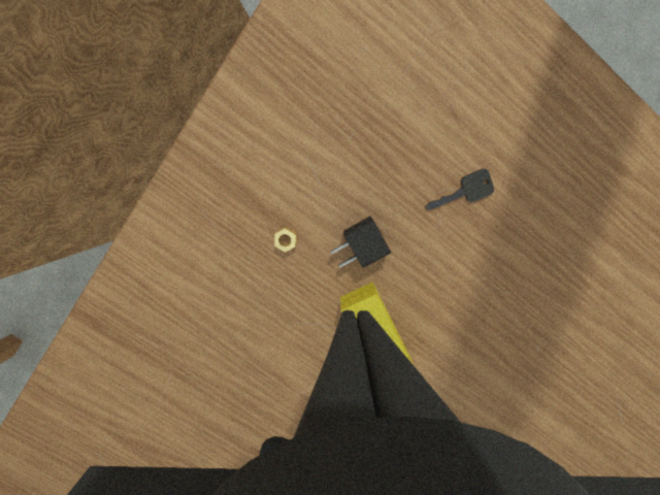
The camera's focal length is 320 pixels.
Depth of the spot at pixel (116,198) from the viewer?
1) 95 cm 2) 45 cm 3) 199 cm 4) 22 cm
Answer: 1
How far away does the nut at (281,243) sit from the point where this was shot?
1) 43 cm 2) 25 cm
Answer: 2
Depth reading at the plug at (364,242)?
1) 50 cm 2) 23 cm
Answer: 2
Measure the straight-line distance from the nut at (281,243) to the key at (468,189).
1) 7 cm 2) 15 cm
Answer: 2
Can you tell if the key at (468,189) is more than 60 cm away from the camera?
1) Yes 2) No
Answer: 2
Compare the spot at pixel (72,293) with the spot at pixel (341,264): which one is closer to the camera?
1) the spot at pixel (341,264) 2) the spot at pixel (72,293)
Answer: 1
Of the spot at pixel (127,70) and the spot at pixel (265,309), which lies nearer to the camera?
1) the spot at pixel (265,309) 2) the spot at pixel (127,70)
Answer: 1
